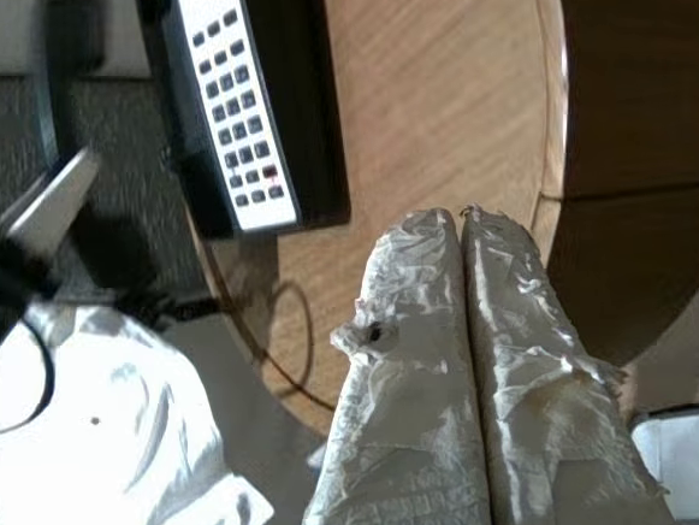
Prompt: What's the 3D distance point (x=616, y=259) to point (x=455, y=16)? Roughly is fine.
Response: about 0.14 metres

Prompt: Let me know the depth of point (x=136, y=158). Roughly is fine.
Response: about 0.90 metres

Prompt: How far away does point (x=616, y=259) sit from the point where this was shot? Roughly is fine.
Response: about 0.38 metres

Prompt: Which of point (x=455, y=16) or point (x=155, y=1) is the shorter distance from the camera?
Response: point (x=455, y=16)

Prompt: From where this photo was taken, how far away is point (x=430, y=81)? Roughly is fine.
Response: about 0.38 metres

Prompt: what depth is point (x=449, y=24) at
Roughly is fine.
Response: about 0.37 metres

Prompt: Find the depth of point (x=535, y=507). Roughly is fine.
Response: about 0.07 metres

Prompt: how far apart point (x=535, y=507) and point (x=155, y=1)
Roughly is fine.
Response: about 0.51 metres

